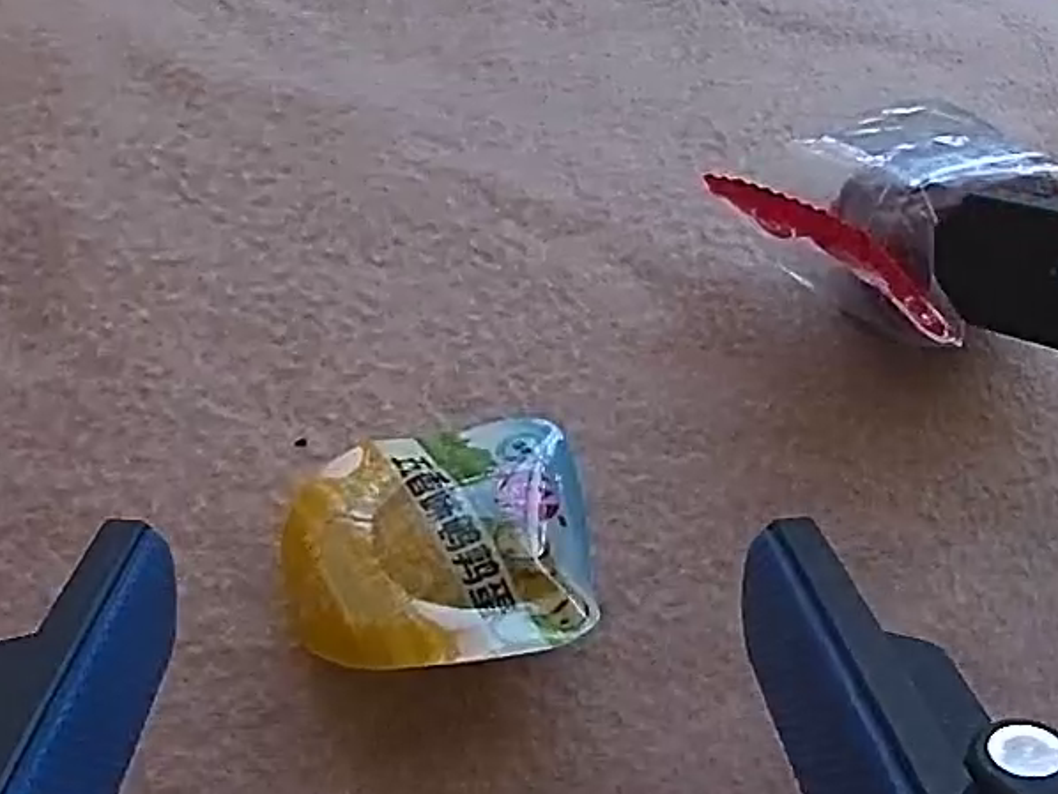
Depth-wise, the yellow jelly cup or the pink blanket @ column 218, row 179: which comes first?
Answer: the yellow jelly cup
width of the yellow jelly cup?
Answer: Around 4 cm, I'd say.
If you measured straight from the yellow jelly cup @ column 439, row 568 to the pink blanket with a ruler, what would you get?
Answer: roughly 9 cm
